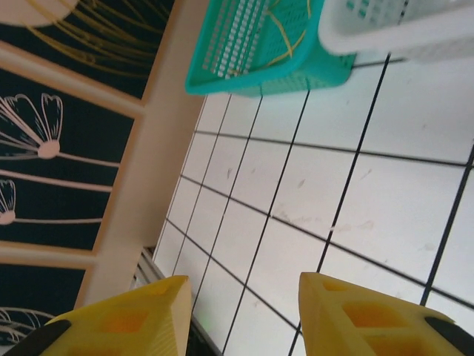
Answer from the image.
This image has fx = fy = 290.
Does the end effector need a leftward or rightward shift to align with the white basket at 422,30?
Right.
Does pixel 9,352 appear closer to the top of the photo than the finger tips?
No.
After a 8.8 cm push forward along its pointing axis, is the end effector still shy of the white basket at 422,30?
Yes.
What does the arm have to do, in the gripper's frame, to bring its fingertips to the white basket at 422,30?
11.0 cm right; 7.6 cm up; 13.0 cm forward.
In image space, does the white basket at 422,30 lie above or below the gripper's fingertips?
Above.
